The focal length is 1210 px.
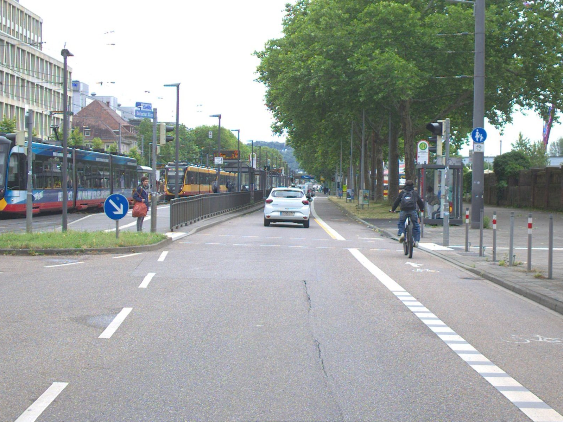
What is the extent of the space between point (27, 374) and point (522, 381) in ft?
13.8

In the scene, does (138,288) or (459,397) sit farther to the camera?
(138,288)

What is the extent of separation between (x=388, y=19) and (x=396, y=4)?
1.25 metres

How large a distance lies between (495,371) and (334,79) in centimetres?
5040

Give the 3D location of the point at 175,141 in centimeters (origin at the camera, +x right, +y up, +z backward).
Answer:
(-293, 191, -3321)

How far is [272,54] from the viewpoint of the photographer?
68.2 m

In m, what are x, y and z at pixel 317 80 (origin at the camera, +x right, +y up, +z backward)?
(1.91, 6.81, -63.38)

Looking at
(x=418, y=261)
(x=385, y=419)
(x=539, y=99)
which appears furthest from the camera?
(x=539, y=99)

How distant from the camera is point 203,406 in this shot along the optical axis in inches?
342

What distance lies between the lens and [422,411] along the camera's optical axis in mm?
8689

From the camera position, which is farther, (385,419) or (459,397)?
(459,397)

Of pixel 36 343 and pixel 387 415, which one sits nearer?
pixel 387 415

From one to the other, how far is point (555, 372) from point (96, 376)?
4.12 metres

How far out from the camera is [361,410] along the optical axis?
8.67m

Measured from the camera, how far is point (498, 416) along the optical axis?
342 inches

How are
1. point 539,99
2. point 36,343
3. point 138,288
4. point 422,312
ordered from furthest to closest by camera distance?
1. point 539,99
2. point 138,288
3. point 422,312
4. point 36,343

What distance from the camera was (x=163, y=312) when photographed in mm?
15104

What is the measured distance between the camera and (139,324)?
13812mm

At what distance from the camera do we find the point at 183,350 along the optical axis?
11.9 meters

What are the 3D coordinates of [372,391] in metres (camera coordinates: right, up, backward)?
(0.72, -1.43, -9.58)

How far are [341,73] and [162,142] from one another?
30.9 m

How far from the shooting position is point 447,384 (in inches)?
396

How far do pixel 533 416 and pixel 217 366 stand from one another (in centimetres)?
319
